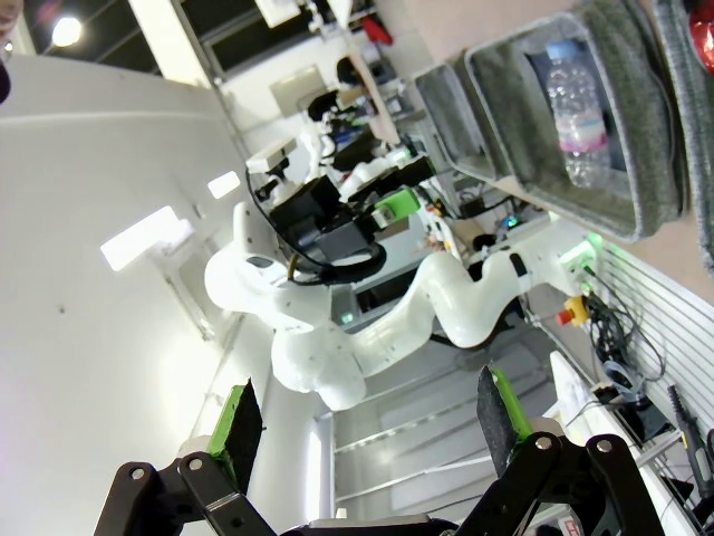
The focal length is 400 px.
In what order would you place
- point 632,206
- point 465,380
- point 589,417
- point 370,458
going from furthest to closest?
point 465,380 → point 370,458 → point 589,417 → point 632,206

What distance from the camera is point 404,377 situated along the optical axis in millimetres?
4125

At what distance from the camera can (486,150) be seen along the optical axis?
60.5 centimetres

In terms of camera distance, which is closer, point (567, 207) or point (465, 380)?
point (567, 207)

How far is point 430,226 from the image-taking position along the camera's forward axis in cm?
266.6

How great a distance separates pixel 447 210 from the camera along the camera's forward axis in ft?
7.64

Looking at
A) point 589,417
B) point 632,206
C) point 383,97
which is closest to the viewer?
point 632,206

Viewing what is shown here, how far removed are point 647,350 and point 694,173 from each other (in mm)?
677

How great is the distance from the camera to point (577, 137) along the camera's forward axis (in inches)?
15.02

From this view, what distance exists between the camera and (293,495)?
8.836 feet

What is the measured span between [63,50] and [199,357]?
4709 mm

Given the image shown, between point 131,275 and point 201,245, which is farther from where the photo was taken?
point 201,245

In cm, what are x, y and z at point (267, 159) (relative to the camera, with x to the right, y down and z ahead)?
(-8.8, -12.5, 40.5)

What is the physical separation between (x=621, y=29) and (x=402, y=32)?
434.0 cm

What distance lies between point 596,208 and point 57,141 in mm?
2616

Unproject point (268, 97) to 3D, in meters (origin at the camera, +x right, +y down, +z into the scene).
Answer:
(-1.196, -2.601, 5.351)

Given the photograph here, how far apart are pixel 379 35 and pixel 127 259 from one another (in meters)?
4.20

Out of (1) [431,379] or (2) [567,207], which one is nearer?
(2) [567,207]

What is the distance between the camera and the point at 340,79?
2271 millimetres

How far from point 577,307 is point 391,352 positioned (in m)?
0.53

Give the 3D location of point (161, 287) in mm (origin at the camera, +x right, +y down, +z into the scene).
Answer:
(-1236, 46, 2452)

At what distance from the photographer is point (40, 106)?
69.85 inches

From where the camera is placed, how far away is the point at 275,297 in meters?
0.47
